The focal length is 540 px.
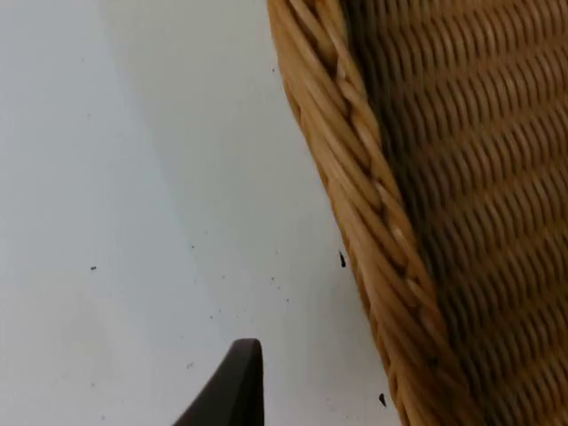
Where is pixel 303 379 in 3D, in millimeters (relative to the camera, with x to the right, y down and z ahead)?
(6, 55, 190)

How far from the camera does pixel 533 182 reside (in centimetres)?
21.7

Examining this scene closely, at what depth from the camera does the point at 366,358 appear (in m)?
0.200

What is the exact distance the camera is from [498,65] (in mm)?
215

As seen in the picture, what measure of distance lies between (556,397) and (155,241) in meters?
0.167

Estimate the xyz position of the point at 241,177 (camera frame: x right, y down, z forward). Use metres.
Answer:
(-0.016, -0.016, 0.186)

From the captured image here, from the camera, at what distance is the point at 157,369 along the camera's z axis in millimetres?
170

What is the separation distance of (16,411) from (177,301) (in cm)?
5.4

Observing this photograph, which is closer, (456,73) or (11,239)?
(11,239)

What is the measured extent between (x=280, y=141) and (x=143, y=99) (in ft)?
0.157

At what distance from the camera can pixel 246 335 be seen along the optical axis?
183mm

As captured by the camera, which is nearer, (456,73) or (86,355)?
(86,355)

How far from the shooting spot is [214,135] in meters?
0.183

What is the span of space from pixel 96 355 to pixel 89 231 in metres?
0.037

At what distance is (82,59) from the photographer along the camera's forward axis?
6.61 inches

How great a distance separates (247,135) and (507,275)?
0.370ft

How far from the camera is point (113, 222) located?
16.8 cm

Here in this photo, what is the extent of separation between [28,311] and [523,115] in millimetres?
190

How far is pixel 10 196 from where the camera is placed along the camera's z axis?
157 mm

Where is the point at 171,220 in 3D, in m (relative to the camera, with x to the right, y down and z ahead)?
(-0.037, -0.001, 0.175)
